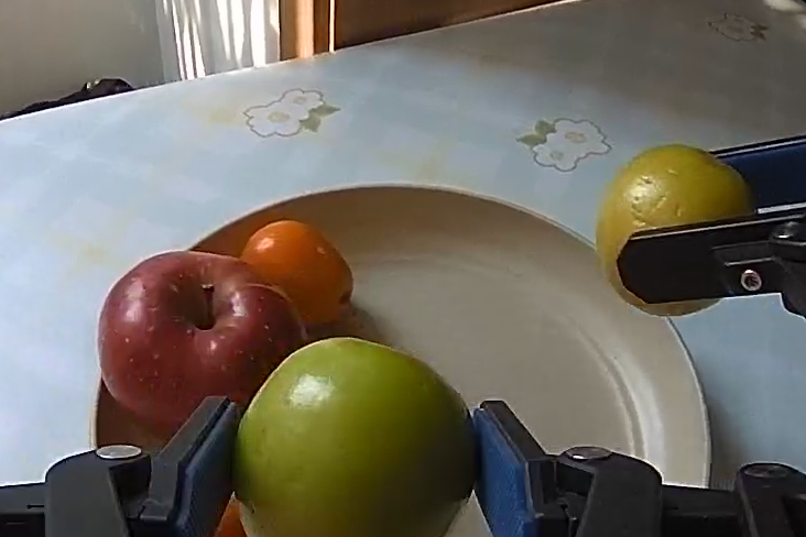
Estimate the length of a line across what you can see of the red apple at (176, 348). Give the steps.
Real size ~ 5.8 cm
Opposite edges: (118, 409), (254, 268)
Apparent size = sqrt((254 - 118)**2 + (409 - 268)**2) = 196 px
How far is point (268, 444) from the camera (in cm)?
13.0
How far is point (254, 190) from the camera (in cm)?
35.8
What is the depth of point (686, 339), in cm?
30.0
